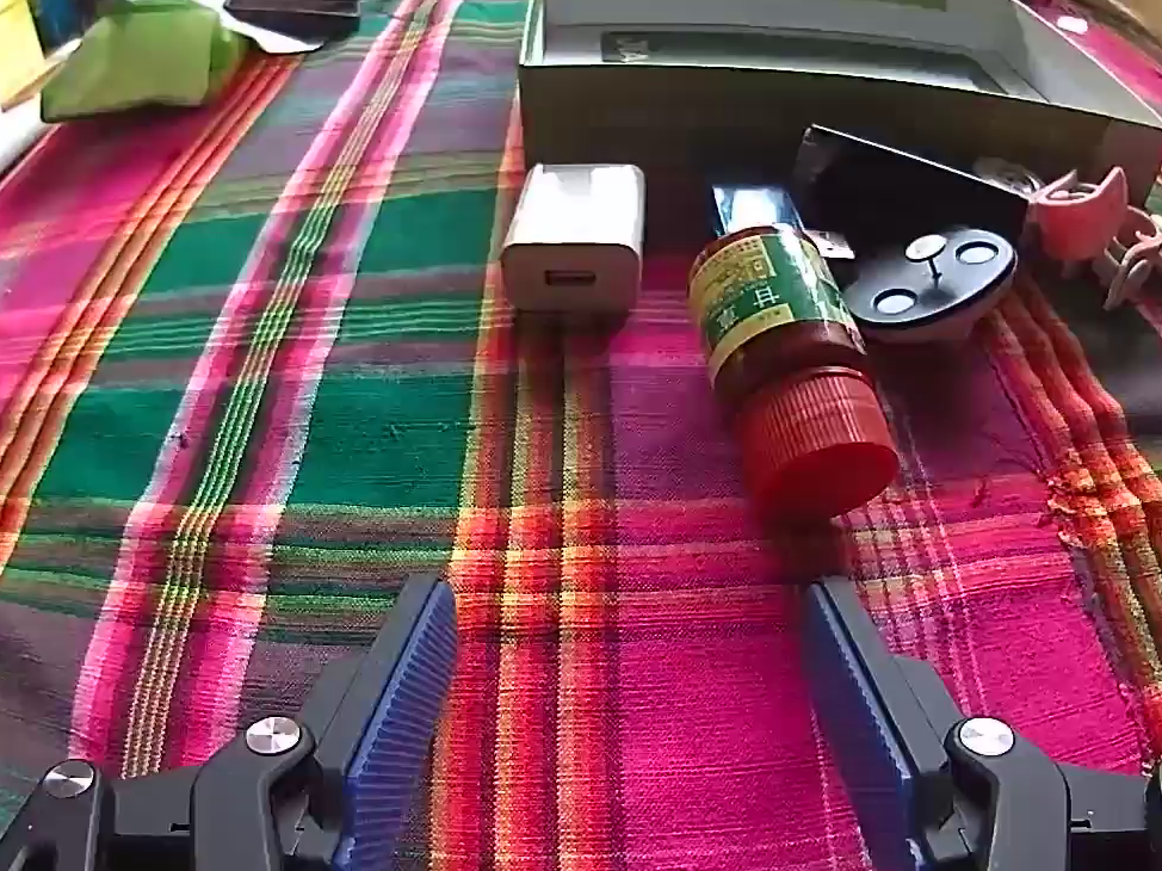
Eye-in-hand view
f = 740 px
Query: If depth keying removed only the more distant of the green pouch and the white charger, would the white charger stay in the picture?
Result: Yes.
Query: With the camera looking straight north, which compass direction, east or west, leads from the black oval gadget toward the white charger?
Result: West.
Query: Suppose you skip the green pouch except when it is nearer the camera than the black oval gadget. Do you skip the green pouch?
Result: Yes.
Query: Which side of centre would the green pouch appear on in a copy of this photo wrongly mirrored left-to-right once, right or left?
Result: Right.
Query: Would turning the camera left swing it away from or toward the green pouch?
Result: Toward.
Query: Suppose a robot must pull the black oval gadget, not push it, so it lines up with the image centre. Which side of the black oval gadget should the gripper hold, left or right?
Result: Left.
